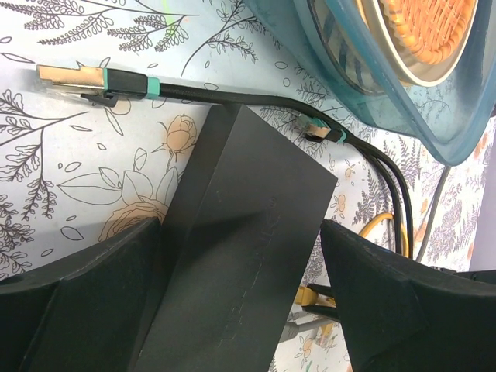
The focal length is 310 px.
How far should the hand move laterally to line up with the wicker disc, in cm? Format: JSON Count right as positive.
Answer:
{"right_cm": 12.5}
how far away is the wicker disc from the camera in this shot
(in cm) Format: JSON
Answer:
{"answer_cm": 19.9}
